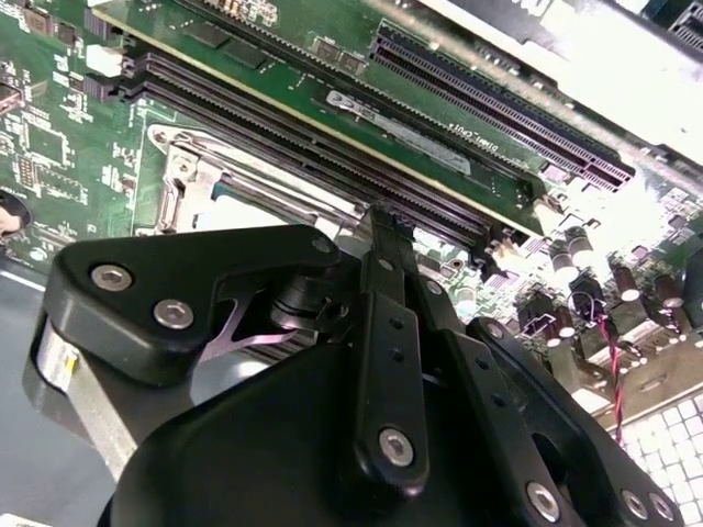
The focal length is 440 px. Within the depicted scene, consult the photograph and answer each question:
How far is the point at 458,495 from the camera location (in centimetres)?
6.8

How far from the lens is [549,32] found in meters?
0.060

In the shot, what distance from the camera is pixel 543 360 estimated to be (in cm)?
20.2

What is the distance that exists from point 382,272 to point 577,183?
0.263 feet

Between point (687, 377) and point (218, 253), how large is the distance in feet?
0.553

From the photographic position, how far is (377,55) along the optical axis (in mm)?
121

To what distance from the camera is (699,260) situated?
15.7 centimetres

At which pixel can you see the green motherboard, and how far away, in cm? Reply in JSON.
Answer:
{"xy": [67, 131], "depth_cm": 16.9}

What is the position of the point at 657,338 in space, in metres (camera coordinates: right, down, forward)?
(0.119, 0.030, 0.166)

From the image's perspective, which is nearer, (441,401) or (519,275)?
(441,401)

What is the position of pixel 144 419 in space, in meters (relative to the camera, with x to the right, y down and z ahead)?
(-0.031, 0.024, 0.065)

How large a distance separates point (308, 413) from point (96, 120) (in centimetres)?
15.1

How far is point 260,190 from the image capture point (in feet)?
0.544

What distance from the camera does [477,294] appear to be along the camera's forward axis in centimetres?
18.9

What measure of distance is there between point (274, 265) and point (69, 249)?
0.038m

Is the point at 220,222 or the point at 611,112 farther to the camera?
the point at 220,222

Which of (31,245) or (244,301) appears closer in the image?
(244,301)

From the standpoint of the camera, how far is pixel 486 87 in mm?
125
